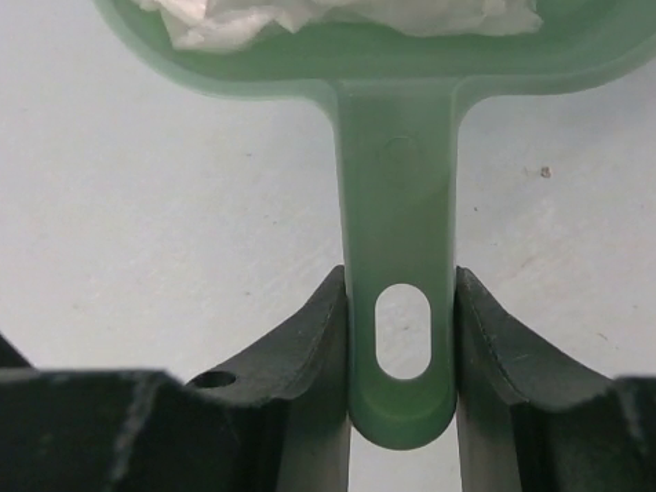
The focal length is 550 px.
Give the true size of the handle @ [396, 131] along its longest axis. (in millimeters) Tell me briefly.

The longest measurement of the handle @ [396, 131] is around 80 mm.

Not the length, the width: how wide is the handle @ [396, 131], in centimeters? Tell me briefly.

Measured across, the handle @ [396, 131] comes to 2.4 cm.

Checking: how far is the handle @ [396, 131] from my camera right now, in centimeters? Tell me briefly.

From the viewpoint of this photo, the handle @ [396, 131] is 12.1 cm away.

